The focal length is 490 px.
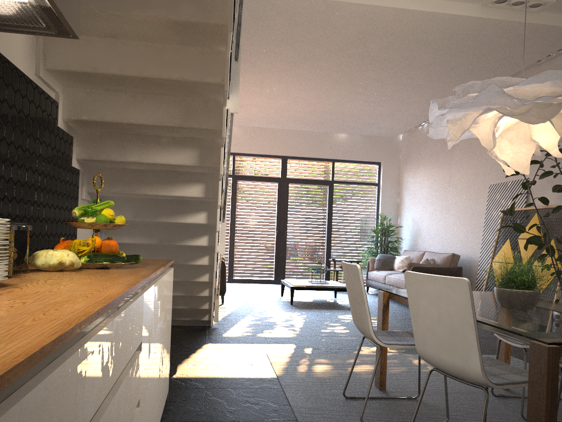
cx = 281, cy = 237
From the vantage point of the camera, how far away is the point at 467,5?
501 centimetres

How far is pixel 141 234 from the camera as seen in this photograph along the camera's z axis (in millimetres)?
3806

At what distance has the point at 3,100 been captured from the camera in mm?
1895

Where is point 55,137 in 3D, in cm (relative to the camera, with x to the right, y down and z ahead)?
(-117, -52, 252)

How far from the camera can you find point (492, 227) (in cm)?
739

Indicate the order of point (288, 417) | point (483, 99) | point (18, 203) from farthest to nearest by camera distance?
point (288, 417), point (483, 99), point (18, 203)

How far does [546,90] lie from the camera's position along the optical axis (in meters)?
2.43

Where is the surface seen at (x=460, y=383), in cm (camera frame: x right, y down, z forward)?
(136, 110, 367)

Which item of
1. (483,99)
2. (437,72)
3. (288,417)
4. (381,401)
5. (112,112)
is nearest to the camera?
(483,99)

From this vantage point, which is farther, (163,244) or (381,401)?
(163,244)

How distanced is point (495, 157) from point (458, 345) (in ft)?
4.27

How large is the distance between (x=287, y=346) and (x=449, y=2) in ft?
12.6

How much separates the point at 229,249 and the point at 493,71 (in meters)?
6.40

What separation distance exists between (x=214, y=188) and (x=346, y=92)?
513cm

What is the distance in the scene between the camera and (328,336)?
5297 millimetres

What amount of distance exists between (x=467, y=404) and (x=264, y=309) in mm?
4143

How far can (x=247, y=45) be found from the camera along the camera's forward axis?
19.8 ft

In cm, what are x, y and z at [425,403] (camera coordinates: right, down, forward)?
(95, 109, 320)

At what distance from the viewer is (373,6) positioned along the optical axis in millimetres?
4911

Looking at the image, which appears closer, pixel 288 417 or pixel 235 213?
pixel 288 417

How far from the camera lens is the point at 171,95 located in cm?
268

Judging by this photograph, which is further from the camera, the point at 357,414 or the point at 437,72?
the point at 437,72

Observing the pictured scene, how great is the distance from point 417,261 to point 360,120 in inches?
116
